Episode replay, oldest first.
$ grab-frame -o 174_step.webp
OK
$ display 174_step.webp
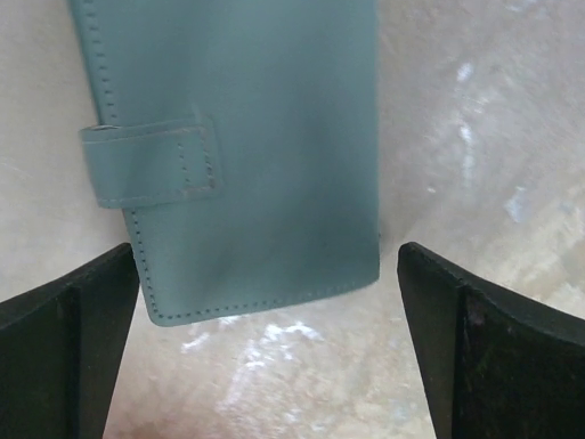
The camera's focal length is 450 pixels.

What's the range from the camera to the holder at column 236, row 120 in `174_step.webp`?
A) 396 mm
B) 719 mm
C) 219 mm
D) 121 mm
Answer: D)
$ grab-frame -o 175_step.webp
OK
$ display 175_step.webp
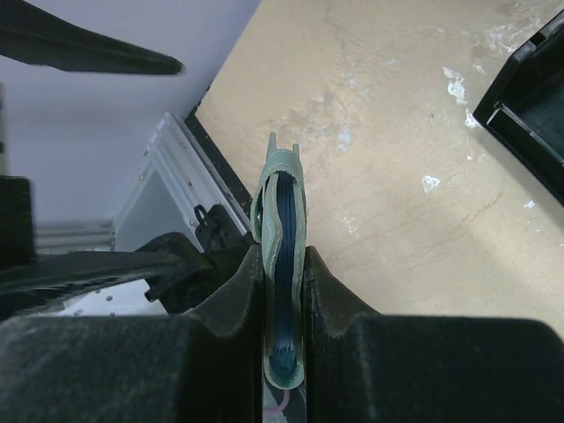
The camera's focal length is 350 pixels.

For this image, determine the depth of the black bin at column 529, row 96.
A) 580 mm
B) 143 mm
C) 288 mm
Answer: C)
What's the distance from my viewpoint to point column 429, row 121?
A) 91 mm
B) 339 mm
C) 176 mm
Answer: B)
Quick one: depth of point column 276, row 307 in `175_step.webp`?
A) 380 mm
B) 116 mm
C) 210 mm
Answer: B)
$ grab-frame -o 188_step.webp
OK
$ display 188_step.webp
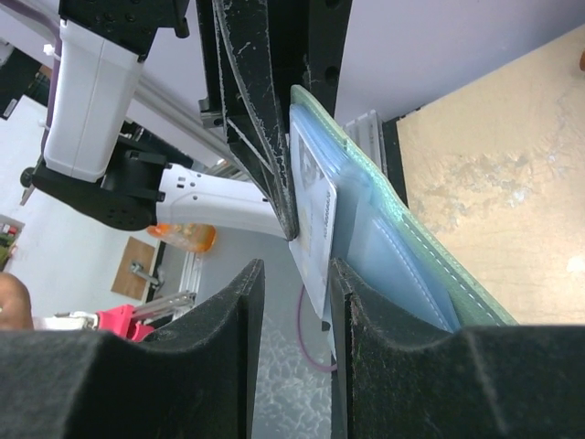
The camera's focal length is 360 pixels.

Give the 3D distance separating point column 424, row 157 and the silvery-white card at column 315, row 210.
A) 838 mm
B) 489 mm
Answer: B)
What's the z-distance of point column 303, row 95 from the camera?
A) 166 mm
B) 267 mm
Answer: A)
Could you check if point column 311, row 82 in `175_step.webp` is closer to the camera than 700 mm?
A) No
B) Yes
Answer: B)
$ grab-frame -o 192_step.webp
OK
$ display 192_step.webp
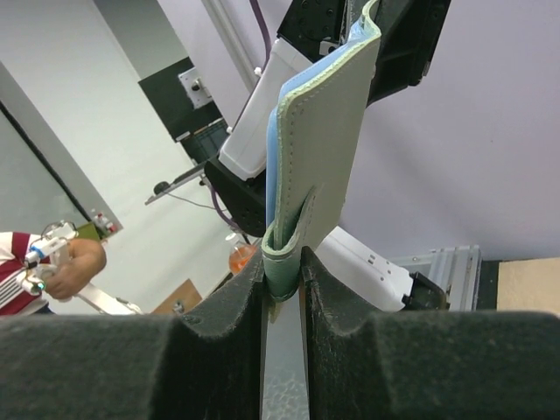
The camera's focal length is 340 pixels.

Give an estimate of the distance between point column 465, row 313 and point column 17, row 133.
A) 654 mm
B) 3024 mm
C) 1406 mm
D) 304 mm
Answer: B)
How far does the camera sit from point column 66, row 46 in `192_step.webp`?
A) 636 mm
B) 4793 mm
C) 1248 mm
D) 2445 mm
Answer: D)
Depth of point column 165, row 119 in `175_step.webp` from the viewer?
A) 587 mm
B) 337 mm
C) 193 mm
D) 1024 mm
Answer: A)
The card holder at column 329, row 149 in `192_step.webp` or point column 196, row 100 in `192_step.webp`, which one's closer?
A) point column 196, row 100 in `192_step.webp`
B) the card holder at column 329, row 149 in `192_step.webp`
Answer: B)
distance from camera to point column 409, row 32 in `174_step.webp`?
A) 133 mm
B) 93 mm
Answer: A)
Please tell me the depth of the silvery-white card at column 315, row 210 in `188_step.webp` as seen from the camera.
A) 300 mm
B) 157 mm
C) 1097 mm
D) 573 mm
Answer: B)
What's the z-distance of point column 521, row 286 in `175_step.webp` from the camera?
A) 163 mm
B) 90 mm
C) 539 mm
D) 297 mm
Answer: D)
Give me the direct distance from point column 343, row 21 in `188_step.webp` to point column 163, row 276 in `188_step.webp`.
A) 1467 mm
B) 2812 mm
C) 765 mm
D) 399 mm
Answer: B)
